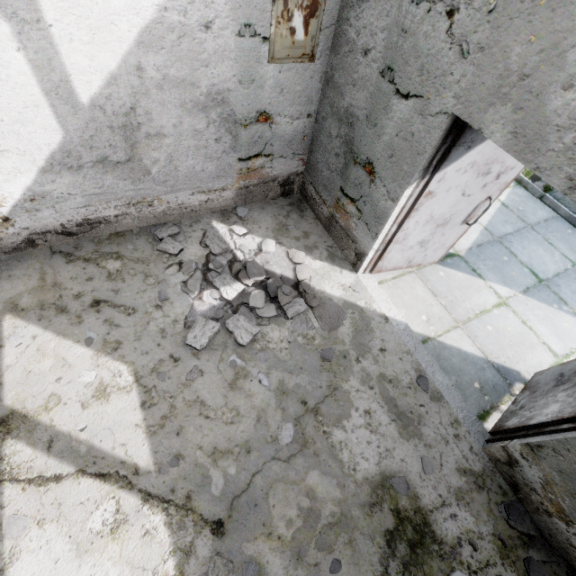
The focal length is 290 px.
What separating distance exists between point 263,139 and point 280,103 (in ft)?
1.54

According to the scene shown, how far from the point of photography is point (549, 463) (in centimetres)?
243

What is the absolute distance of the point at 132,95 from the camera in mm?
2775

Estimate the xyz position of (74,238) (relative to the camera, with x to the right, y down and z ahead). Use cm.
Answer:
(-274, -64, 369)

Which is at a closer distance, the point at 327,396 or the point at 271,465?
the point at 271,465

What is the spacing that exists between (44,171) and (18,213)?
636 millimetres

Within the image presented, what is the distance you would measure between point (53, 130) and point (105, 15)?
3.65 ft

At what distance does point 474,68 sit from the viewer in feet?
6.73

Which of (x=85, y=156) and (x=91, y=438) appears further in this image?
(x=85, y=156)

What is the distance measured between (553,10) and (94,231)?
15.1 ft

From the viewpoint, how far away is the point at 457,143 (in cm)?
253

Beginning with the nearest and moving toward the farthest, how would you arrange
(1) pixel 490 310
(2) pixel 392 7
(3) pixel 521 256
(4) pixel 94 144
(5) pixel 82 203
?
(2) pixel 392 7, (4) pixel 94 144, (5) pixel 82 203, (1) pixel 490 310, (3) pixel 521 256

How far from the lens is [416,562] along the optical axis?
96.4 inches

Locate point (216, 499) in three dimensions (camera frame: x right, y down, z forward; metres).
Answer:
(-0.62, 1.83, 2.48)

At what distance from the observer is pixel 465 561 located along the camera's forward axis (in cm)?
250

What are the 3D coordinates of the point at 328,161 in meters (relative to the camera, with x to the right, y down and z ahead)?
(0.54, -1.71, 3.90)

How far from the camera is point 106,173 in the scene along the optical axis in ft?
10.6

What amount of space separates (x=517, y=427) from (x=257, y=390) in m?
2.58

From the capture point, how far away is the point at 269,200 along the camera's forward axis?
15.4ft

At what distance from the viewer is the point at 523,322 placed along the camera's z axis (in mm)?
4176

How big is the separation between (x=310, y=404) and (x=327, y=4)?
13.4ft

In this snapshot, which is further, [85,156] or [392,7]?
[85,156]

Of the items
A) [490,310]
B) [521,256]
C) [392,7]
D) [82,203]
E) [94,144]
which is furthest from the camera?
[521,256]
